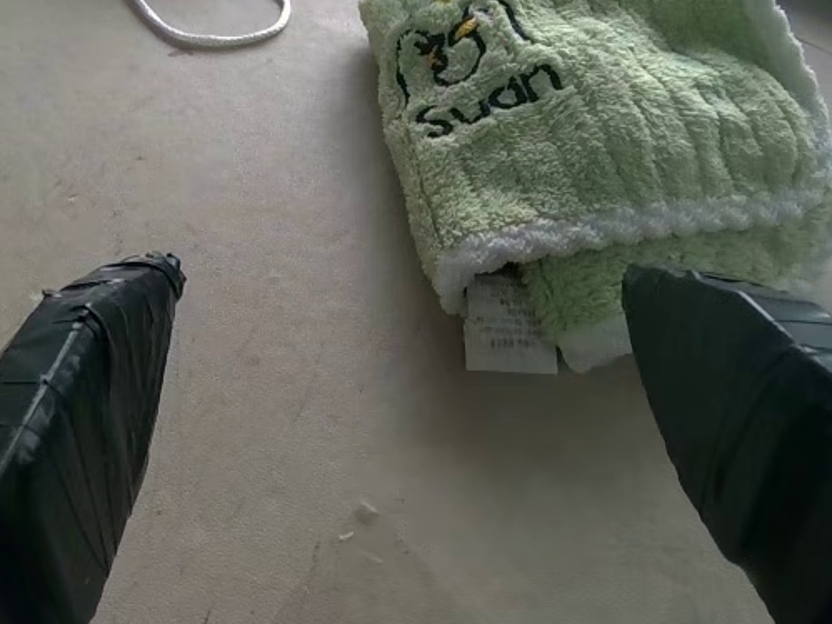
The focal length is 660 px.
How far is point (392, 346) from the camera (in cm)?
15.6
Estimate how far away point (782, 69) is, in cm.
18.3
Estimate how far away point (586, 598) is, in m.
0.12
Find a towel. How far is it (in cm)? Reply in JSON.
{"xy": [601, 107], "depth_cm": 16.4}
